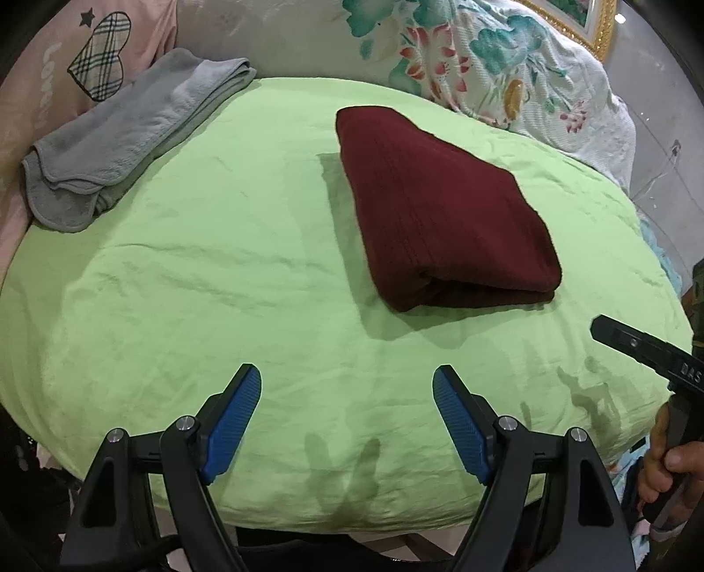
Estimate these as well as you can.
Identify the one closer to the camera: the point at (228, 380) or the point at (274, 199).
A. the point at (228, 380)
B. the point at (274, 199)
Answer: A. the point at (228, 380)
Identify the one closer to the camera: the point at (548, 374) or the point at (349, 464).
A. the point at (349, 464)
B. the point at (548, 374)
Answer: A. the point at (349, 464)
Identify the one closer to the camera: the point at (421, 506) or the point at (222, 163).
A. the point at (222, 163)
B. the point at (421, 506)
Answer: B. the point at (421, 506)
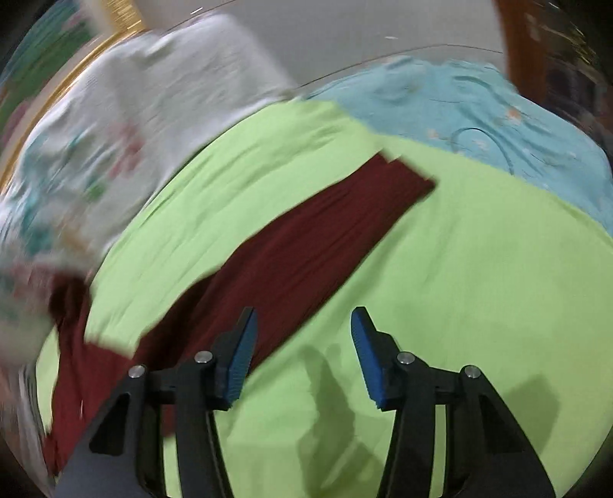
Identify the one closer to the camera: the point at (277, 323) or the point at (176, 127).
A. the point at (277, 323)
B. the point at (176, 127)
Answer: A. the point at (277, 323)
Identify the one closer to the camera: the point at (264, 279) or the point at (299, 438).
A. the point at (299, 438)
B. the point at (264, 279)
Answer: A. the point at (299, 438)
Identify the one closer to the camera: the point at (417, 235) or the point at (387, 169).
A. the point at (417, 235)
B. the point at (387, 169)
Answer: A. the point at (417, 235)
